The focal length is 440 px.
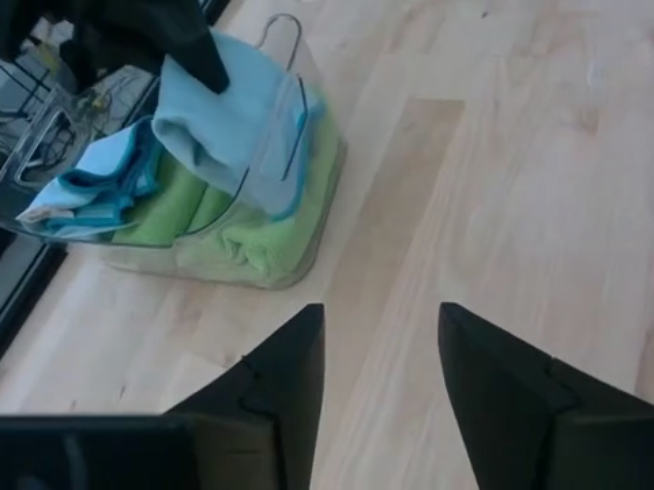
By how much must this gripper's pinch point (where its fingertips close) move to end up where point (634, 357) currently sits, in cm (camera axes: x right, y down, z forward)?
(14.2, 3.7, 10.7)

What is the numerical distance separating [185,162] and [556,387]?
24.5 centimetres

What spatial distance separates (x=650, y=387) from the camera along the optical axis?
0.682ft

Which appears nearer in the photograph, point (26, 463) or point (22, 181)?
point (26, 463)

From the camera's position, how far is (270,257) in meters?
0.290

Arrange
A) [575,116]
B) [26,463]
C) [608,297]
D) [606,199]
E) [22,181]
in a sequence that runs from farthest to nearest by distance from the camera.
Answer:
1. [22,181]
2. [575,116]
3. [606,199]
4. [608,297]
5. [26,463]

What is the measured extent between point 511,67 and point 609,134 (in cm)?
9.5

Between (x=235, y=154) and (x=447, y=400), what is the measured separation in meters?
0.188

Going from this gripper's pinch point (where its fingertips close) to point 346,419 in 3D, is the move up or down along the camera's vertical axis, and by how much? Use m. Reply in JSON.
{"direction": "down", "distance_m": 0.086}

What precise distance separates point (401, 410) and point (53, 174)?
0.337 meters

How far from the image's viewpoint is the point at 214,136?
260mm

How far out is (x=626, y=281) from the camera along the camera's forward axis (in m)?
0.233

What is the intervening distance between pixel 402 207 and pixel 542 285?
0.108 m

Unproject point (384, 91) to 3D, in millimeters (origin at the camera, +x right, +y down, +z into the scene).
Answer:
(50, -131, 376)

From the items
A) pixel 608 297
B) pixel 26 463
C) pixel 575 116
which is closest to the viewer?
pixel 26 463

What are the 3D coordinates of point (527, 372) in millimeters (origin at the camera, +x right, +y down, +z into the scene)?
(32, 20, 68)

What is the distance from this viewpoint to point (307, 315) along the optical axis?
0.322 feet

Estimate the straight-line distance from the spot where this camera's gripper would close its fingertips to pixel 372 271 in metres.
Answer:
0.195

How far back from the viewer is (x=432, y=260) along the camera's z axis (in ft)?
0.943

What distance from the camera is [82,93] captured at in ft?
0.989

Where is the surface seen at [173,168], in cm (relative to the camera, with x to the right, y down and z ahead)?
(-12.1, -6.1, 35.2)

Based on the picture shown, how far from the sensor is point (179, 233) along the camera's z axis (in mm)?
331

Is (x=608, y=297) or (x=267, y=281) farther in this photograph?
(x=267, y=281)

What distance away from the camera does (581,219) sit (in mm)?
258

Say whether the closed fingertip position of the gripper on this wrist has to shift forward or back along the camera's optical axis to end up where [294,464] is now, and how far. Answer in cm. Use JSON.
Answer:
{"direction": "back", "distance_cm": 3.8}

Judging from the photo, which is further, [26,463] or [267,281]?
[267,281]

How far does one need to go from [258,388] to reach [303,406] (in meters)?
0.014
